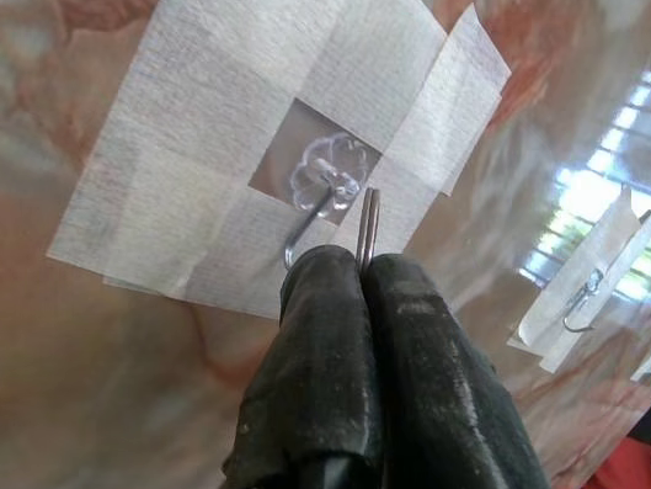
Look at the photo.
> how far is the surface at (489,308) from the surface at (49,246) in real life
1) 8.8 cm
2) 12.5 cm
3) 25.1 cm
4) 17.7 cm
4
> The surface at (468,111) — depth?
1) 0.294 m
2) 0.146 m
2
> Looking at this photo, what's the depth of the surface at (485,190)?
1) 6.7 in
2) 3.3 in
1
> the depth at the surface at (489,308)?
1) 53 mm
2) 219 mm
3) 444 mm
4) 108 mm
2
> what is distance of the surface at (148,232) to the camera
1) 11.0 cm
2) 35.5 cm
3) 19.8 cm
1
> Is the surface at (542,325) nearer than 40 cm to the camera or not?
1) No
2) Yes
2
